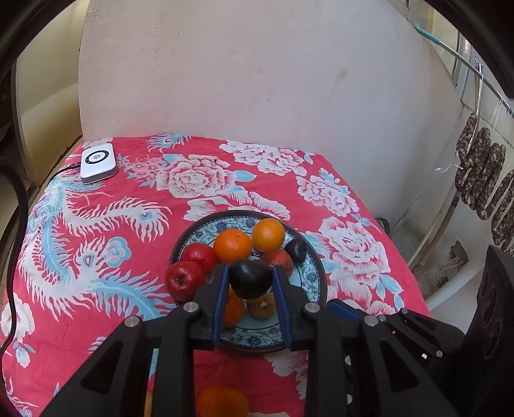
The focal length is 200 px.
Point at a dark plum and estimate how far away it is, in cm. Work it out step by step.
Location: (296, 251)
Edges: (291, 239), (305, 260)
Size in pixels = sqrt((305 - 291)^2 + (260 - 239)^2) = 25 px
True size: about 2.5 cm
Depth = focal length * true size / size in pixels = 200 * 2.5 / 25 = 20.0 cm
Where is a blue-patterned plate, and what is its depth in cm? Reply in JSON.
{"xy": [319, 276], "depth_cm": 18.5}
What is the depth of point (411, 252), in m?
0.758
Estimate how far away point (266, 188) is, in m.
0.293
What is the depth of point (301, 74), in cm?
29.8
